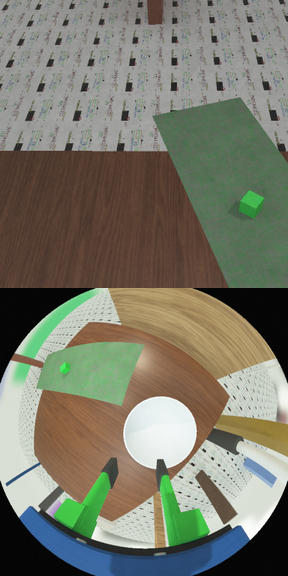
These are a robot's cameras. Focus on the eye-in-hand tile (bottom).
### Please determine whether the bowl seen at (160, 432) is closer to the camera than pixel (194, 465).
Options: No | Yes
Yes

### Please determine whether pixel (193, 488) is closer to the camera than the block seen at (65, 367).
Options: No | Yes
No

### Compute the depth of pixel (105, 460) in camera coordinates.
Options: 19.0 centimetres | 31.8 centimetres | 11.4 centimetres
31.8 centimetres

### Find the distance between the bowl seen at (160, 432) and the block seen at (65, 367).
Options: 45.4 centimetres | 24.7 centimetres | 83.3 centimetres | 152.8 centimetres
45.4 centimetres

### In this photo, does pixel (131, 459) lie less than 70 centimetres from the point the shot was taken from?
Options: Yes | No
Yes

